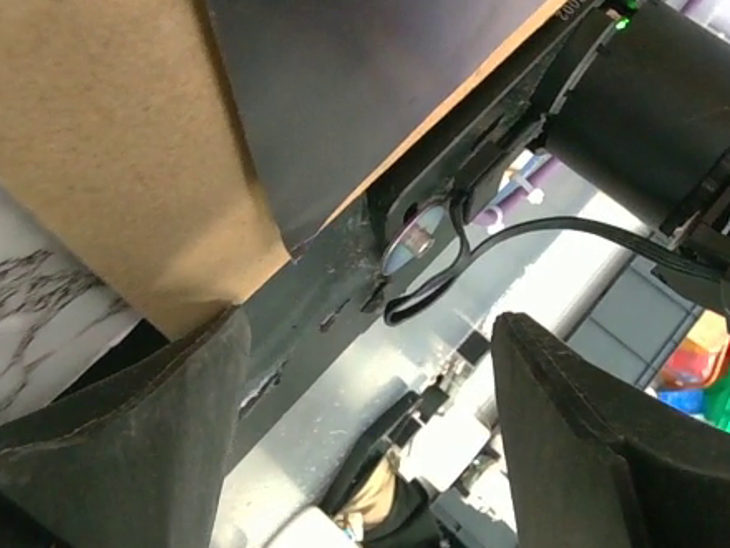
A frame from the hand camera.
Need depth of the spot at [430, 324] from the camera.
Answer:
41.3 cm
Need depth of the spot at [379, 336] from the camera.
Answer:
31.0 cm
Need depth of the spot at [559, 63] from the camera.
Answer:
19.7 cm
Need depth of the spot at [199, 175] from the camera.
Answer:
10.0 cm
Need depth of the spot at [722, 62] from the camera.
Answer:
19.2 cm
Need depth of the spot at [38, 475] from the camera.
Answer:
6.3 cm
